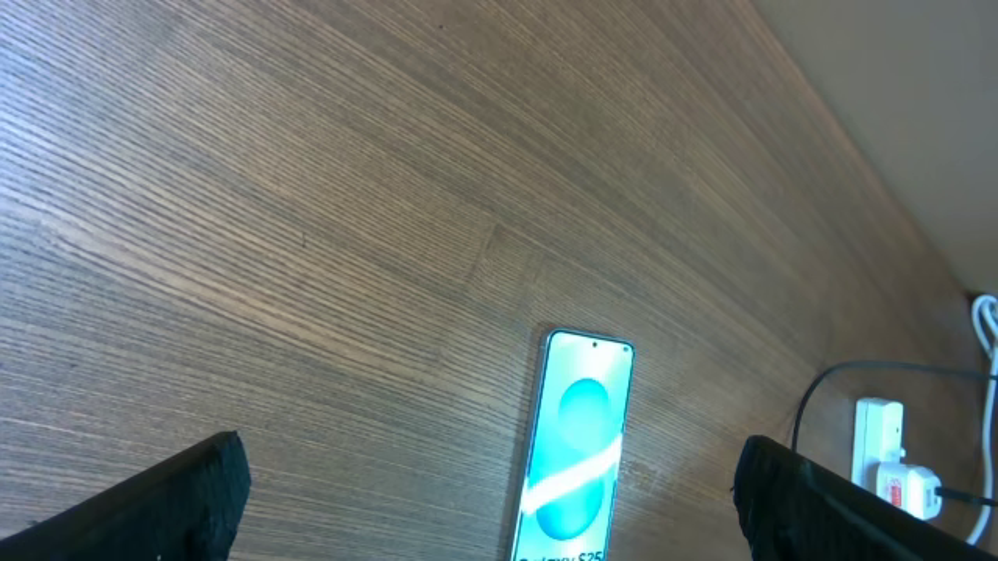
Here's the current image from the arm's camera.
Figure out whether the phone @ 587,365 lies left or right of the hand. Answer: right
How far is the phone @ 587,365 beyond where the jaws currently end, along the gripper axis? Answer in centimeters. Answer: 17.8 cm
